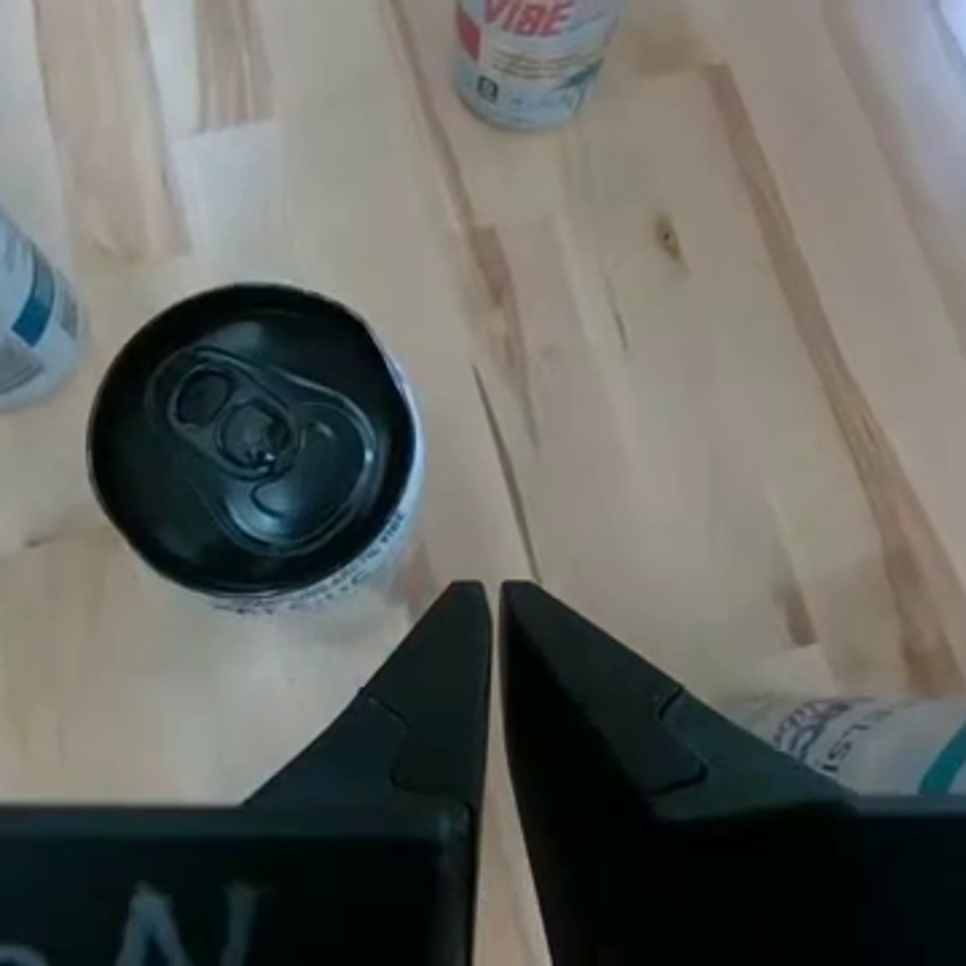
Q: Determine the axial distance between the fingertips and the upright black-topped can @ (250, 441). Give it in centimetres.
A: About 4.5 centimetres, forward only.
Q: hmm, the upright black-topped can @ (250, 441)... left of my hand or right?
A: Left, no doubt.
